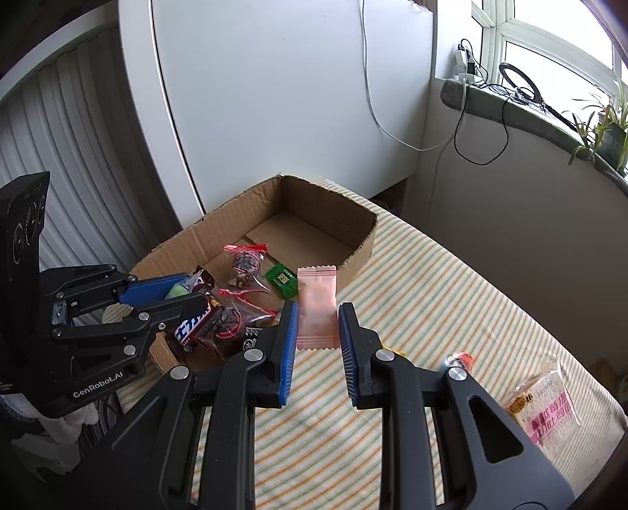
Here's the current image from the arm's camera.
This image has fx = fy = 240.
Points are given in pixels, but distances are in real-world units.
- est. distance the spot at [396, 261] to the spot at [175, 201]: 29.7 centimetres
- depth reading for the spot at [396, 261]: 28.9 centimetres
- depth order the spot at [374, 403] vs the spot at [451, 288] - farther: the spot at [451, 288]
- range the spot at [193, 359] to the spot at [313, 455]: 14.6 centimetres
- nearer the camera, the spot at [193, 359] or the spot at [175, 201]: the spot at [193, 359]
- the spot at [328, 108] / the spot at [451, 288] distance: 33.6 centimetres
